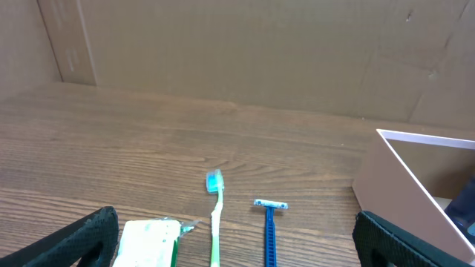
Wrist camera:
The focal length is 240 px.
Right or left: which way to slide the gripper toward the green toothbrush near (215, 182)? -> Left.
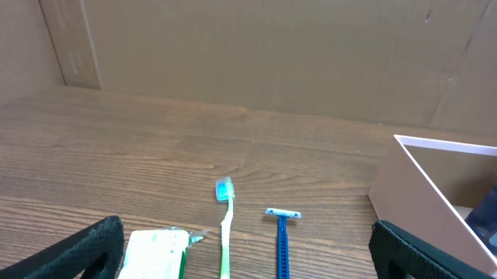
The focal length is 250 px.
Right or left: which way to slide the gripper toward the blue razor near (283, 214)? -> Right.
